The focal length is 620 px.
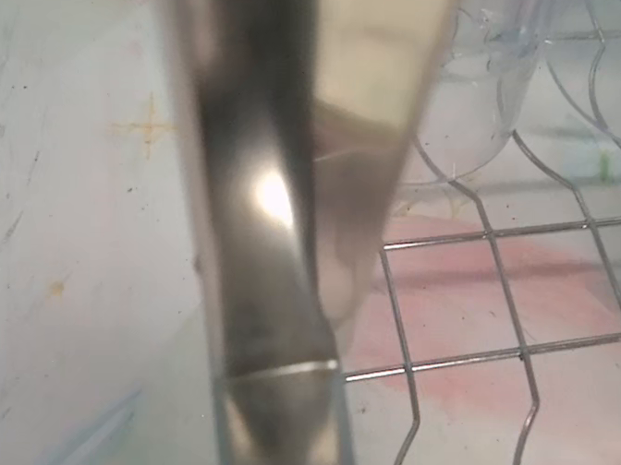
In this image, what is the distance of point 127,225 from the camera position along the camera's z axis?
0.804 ft

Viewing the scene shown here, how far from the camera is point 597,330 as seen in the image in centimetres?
23.0

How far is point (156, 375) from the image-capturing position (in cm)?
21.4

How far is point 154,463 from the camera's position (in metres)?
0.198

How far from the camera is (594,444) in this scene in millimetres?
208

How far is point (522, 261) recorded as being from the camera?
0.243m
